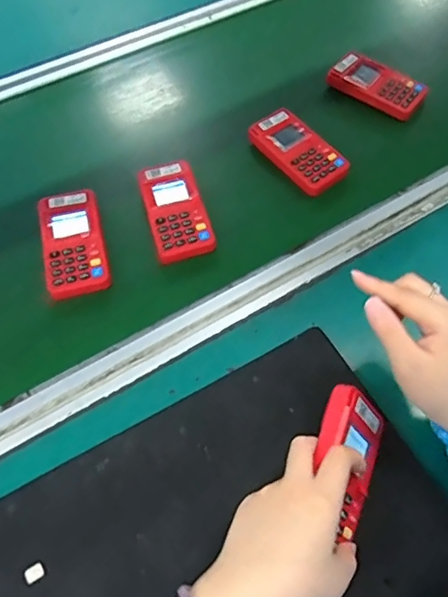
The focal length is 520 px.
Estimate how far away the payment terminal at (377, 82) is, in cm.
68.0
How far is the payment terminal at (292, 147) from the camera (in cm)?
61.7
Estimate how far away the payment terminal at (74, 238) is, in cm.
55.1
